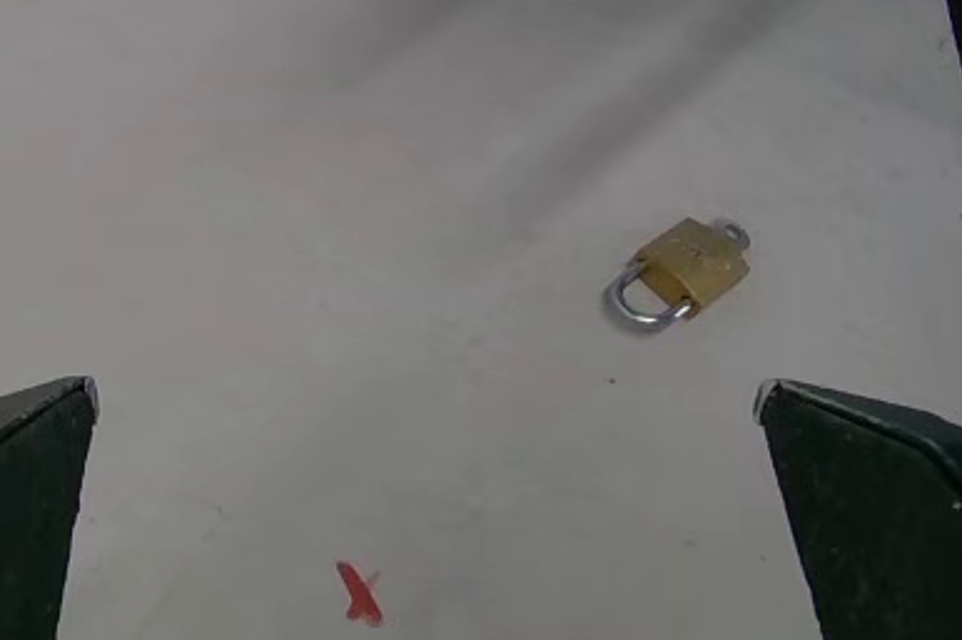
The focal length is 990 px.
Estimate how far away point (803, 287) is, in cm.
25.8
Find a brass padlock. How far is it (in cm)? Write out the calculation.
Pixel: (694, 262)
Edges: (656, 240), (704, 304)
Span in the image = sqrt((704 - 656)^2 + (304 - 240)^2) = 80 px
Physical span ≈ 2.2 cm
Depth = focal length * physical span / span in the image = 990 * 2.2 / 80 = 27.2 cm
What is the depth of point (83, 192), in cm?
25.1
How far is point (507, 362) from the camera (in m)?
0.24
